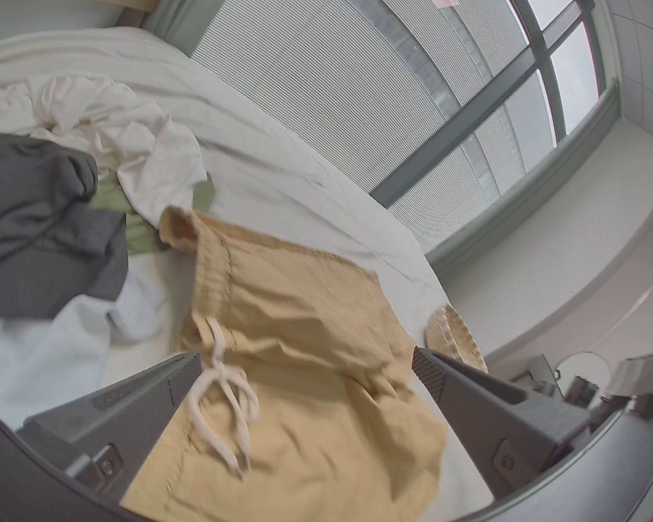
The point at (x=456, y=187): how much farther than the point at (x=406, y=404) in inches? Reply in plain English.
It's 45.6 in farther away.
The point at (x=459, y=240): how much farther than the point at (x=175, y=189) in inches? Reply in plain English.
It's 56.5 in farther away.
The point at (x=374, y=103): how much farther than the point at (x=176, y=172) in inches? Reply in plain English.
It's 32.6 in farther away.
